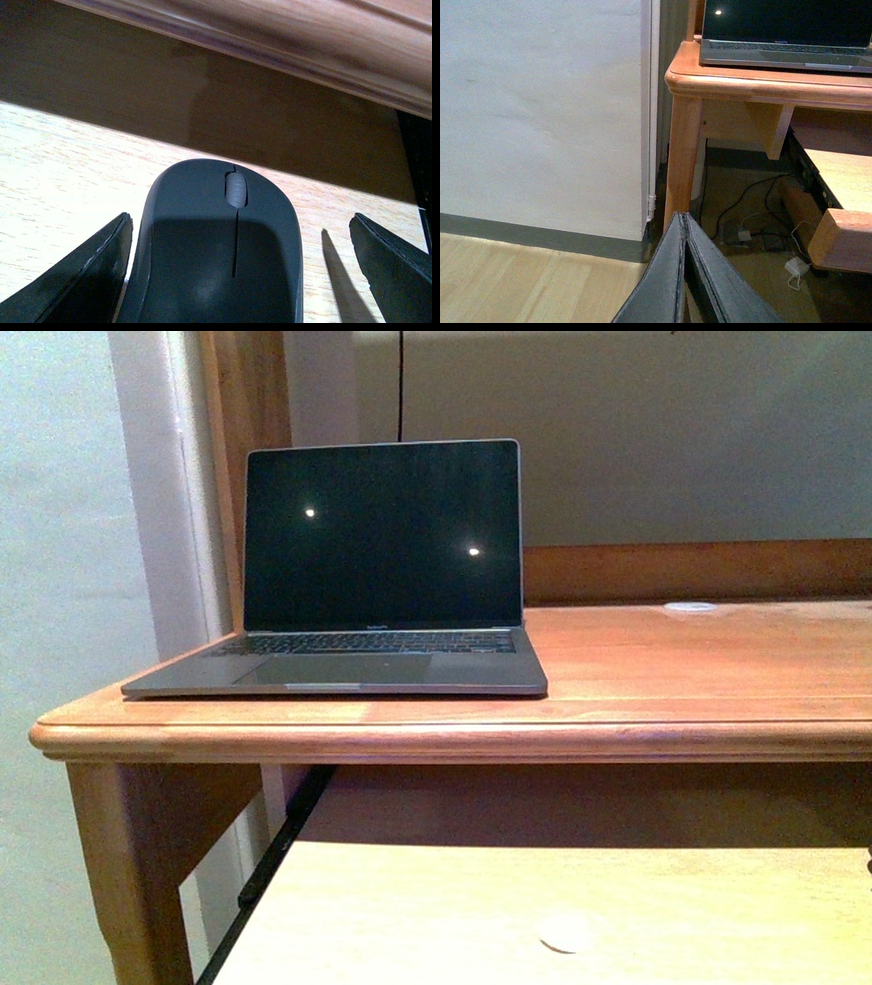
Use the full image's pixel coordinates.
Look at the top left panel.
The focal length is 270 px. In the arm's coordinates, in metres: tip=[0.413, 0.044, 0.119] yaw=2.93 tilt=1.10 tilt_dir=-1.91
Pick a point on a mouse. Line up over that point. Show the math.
Mouse: at (216, 256)
Going straight down, the gripper lands at: (237, 224)
Gap right in the image ≈ -0.010 m
Gap up in the image ≈ -0.014 m
Image right, in the arm's axes = (cos(yaw), sin(yaw)) = (cos(2.93), sin(2.93)) = (-0.978, 0.210)
Image up, in the arm's axes = (-sin(yaw), cos(yaw)) = (-0.210, -0.978)
Move = gap right · image right + gap up · image up = -0.010 · (-0.978, 0.210) + (-0.014) · (-0.210, -0.978) = (0.013, 0.012) m
Goal = tip + move = (0.413, 0.044) + (0.013, 0.012) = (0.426, 0.056) m
Distance to move = √(0.013² + 0.012²) = 0.018 m
Lined up already (within 0.02 m)? 0.018 < 0.02, so yes
